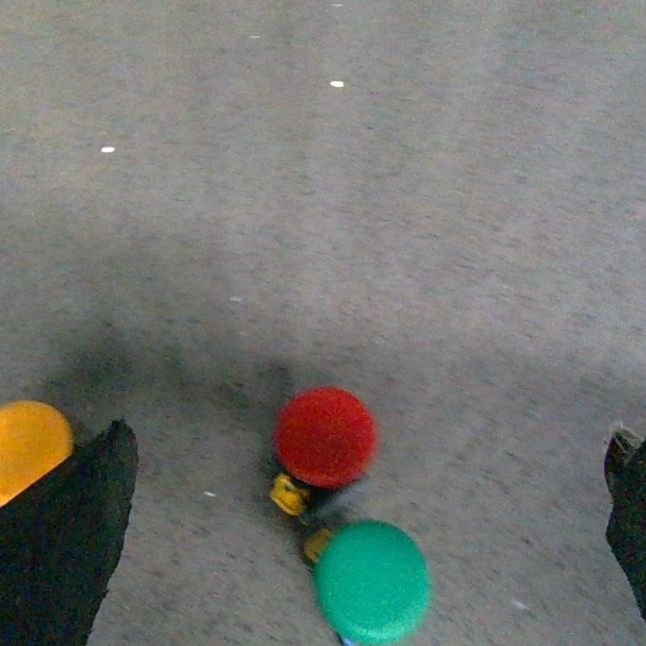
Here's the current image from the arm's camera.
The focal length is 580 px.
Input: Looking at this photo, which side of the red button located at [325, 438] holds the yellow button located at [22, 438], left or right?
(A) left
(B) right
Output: (A)
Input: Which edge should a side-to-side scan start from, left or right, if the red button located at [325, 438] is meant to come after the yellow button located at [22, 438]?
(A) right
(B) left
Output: (B)
